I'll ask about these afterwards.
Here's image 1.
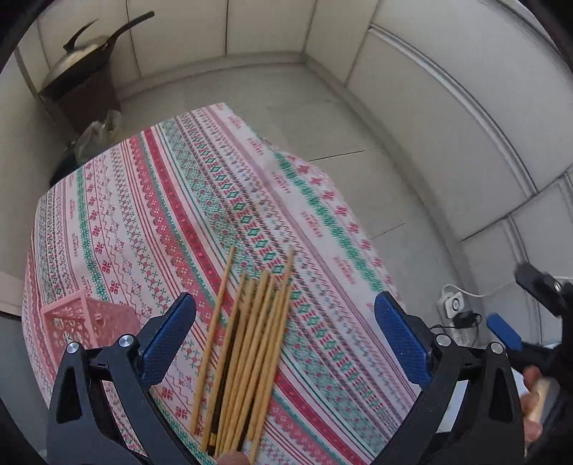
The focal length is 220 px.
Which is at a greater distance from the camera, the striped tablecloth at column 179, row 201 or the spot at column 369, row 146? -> the spot at column 369, row 146
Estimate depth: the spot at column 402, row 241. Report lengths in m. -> 0.601 meters
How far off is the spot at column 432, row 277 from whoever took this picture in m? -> 0.572 meters
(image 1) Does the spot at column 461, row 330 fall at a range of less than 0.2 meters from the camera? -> no
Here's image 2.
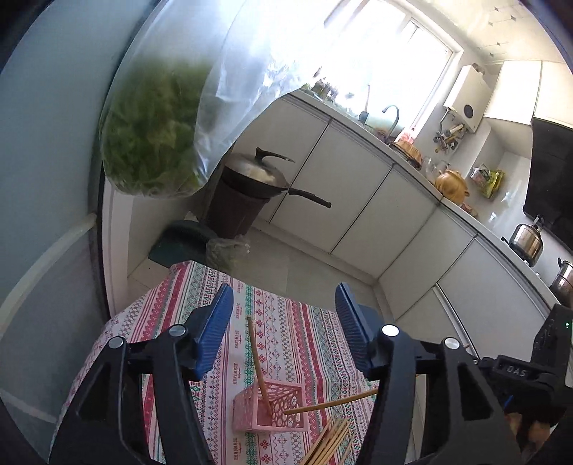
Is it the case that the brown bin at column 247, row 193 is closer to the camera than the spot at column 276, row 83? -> no
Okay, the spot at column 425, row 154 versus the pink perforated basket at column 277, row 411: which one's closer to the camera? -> the pink perforated basket at column 277, row 411
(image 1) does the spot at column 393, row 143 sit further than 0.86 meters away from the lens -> no
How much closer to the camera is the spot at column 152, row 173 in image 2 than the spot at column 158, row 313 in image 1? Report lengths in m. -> 0.101 meters
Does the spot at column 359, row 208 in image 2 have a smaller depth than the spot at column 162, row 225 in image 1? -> no
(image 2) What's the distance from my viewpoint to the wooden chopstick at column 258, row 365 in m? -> 0.223 meters
